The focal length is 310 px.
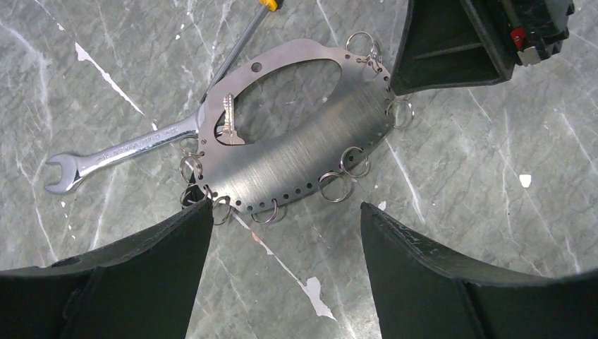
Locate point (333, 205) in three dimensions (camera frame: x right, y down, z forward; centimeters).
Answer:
(2.7, 2.6, 23.4)

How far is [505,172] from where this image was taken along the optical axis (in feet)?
0.737

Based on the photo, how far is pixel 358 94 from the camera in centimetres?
24.4

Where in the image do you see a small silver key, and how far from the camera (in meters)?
(230, 123), 0.241 meters

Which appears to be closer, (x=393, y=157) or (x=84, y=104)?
(x=393, y=157)

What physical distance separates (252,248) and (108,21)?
246 mm

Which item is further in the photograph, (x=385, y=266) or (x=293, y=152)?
(x=293, y=152)

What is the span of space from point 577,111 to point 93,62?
15.81 inches

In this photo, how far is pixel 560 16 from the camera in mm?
124

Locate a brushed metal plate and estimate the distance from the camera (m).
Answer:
(303, 151), 0.239 m

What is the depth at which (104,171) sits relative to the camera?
0.841 feet

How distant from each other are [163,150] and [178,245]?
169 millimetres

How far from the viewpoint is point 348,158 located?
0.770ft

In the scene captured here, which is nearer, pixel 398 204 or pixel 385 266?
pixel 385 266

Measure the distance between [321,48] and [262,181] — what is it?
0.397 ft

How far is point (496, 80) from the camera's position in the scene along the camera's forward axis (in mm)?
156

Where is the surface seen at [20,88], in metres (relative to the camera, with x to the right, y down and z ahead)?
(-0.255, -0.076, 0.276)

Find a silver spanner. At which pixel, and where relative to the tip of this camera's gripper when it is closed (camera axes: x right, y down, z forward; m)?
(120, 151), offset (-0.142, -0.034, 0.103)

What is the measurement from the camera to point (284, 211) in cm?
23.7

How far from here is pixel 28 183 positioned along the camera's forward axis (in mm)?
261
